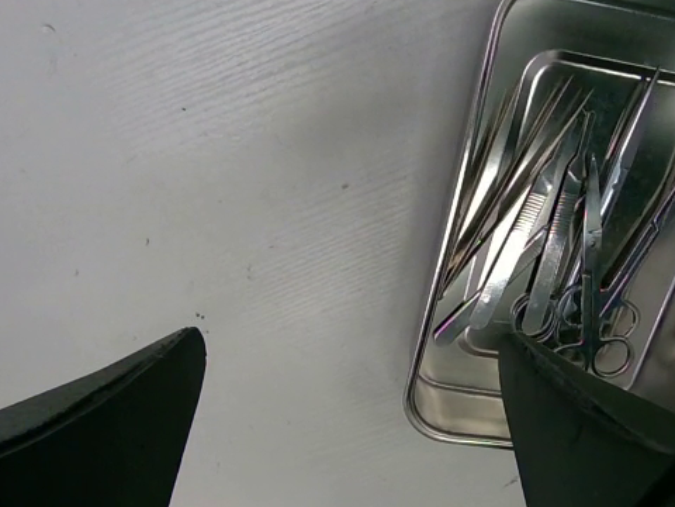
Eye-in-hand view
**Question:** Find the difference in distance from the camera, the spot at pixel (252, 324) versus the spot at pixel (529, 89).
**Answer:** 5.3 cm.

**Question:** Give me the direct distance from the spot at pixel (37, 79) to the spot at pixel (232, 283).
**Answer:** 13.7 cm.

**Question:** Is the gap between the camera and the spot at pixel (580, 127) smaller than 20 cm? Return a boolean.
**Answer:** False

